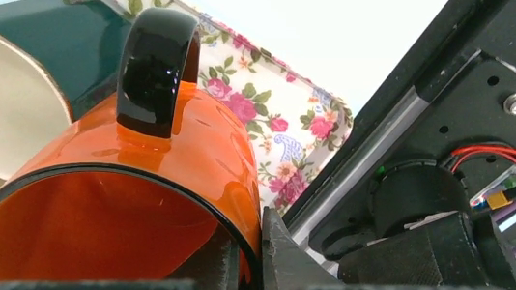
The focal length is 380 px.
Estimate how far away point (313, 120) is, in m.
0.269
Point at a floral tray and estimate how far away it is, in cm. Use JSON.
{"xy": [297, 123], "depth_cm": 27.3}
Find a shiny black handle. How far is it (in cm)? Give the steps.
Pixel: (161, 47)
Opposite edges: (145, 134), (172, 10)
Span in the image = sqrt((172 - 145)^2 + (134 - 10)^2) = 127 px
True span: about 3.5 cm
Depth = focal length * true span / span in the image = 380 * 3.5 / 127 = 10.5 cm
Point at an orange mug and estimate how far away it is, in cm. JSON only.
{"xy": [142, 149], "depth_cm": 10.5}
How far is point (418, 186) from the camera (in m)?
0.241
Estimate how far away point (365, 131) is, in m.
0.284
